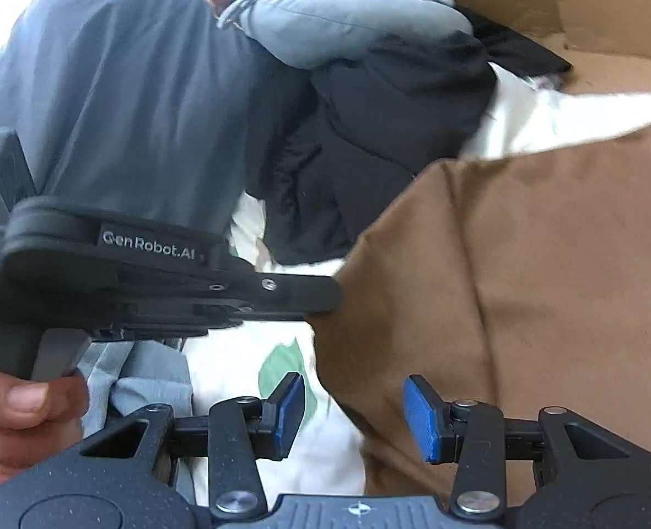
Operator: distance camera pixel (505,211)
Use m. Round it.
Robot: 0.28 m
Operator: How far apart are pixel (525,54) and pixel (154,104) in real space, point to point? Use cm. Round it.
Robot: 43 cm
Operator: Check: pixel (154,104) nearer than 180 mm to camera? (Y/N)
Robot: N
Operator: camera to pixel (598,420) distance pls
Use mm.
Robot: 164 mm
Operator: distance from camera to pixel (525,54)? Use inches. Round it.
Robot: 16 in
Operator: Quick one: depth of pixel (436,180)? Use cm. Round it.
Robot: 29 cm
